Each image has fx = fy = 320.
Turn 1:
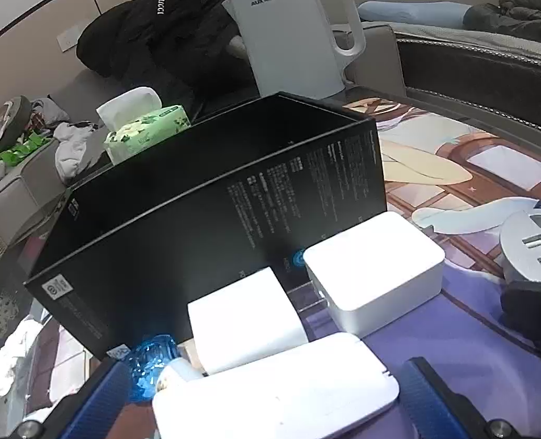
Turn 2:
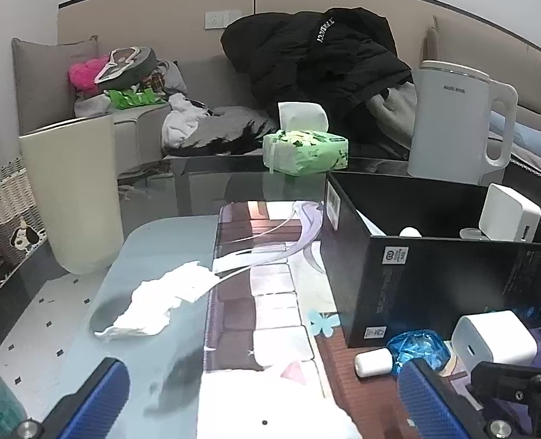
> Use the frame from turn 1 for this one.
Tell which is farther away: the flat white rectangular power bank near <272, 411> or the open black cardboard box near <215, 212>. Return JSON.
{"estimate": "open black cardboard box"}
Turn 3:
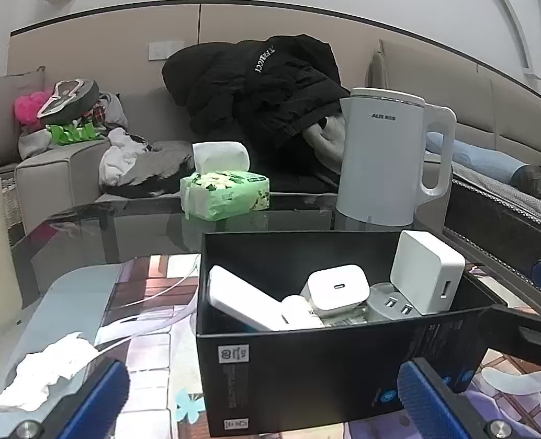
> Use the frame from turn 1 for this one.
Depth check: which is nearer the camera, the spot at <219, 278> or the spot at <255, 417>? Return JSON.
{"estimate": "spot at <255, 417>"}
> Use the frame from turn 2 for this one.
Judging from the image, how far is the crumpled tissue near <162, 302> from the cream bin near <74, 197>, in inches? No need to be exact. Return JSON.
{"estimate_in": 4}
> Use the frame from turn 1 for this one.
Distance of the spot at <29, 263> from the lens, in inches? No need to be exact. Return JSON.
{"estimate_in": 13}
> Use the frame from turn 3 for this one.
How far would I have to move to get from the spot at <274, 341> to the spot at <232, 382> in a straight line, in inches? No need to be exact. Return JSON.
{"estimate_in": 1}
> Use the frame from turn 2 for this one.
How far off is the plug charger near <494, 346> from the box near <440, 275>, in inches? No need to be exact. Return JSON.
{"estimate_in": 2}
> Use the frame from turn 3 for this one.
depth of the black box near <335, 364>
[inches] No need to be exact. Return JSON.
{"estimate_in": 5}
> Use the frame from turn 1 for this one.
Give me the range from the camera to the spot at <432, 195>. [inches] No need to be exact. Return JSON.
{"estimate_in": 8}
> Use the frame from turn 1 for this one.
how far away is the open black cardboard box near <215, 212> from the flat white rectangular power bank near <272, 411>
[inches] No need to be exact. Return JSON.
{"estimate_in": 3}
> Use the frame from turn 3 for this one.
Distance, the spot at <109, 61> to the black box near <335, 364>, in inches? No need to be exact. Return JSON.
{"estimate_in": 64}
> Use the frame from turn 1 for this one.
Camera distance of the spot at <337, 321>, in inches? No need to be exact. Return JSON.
{"estimate_in": 5}
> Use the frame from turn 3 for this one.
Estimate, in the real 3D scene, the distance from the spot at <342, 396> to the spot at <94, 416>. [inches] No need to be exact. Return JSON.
{"estimate_in": 5}
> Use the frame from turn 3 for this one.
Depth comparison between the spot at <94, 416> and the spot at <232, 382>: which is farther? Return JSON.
{"estimate": "spot at <232, 382>"}
